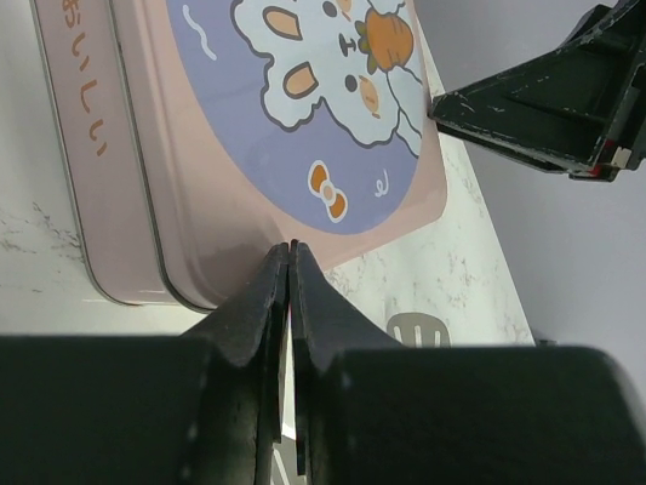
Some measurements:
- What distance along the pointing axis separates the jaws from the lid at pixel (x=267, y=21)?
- Looks like 7.1 cm.
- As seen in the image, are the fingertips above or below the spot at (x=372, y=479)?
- The fingertips appear above the spot at (x=372, y=479) in the image.
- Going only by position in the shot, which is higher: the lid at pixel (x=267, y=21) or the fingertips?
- The lid at pixel (x=267, y=21) is higher in the shot.
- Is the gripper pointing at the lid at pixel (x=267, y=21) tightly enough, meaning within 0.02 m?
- No.
